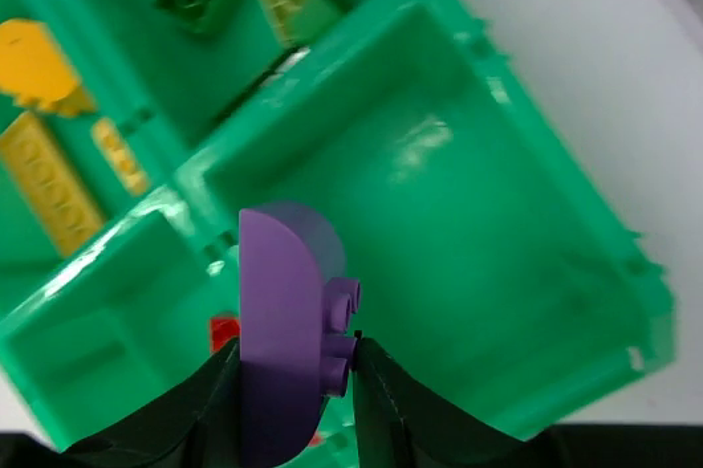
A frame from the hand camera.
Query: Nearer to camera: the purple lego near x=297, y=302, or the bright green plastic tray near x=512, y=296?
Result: The purple lego, by the look of it.
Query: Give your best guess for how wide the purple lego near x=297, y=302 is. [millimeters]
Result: I'd estimate 25 mm.
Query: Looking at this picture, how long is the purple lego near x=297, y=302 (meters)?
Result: Around 0.058 m, longest side.
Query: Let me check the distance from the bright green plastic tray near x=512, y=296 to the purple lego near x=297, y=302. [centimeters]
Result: Around 17.2 cm, point to point.
